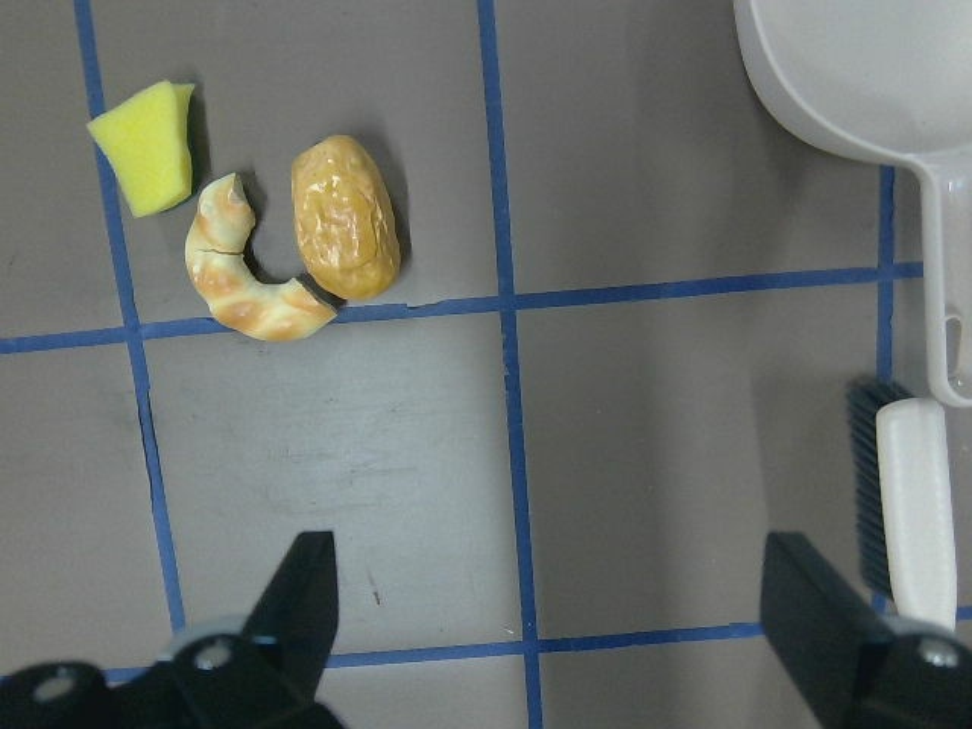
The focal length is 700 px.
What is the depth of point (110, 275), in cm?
44.6
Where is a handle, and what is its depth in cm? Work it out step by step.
Location: (946, 178)
Opposite edges: (943, 160), (943, 401)
Size in the image = 401 - 160 = 241 px
Physical size ≈ 13.3 cm
Depth = focal length · physical size / size in the image = 700 · 13.3 / 241 = 38.6 cm
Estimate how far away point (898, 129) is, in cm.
43.6
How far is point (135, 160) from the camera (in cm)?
41.6
